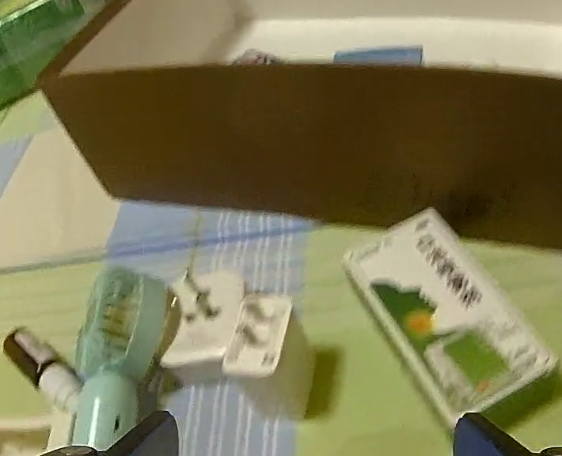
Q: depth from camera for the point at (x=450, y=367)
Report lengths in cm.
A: It's roughly 24.6 cm from the lens.
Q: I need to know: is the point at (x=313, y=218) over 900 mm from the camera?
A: no
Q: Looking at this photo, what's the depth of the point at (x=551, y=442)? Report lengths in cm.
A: 23.6 cm or so.
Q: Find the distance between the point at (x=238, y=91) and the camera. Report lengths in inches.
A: I'd say 11.9 in.
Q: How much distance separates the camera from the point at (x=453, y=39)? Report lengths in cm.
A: Looks like 45.9 cm.
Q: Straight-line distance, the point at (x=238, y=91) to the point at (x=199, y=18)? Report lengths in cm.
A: Somewhere around 24.8 cm.
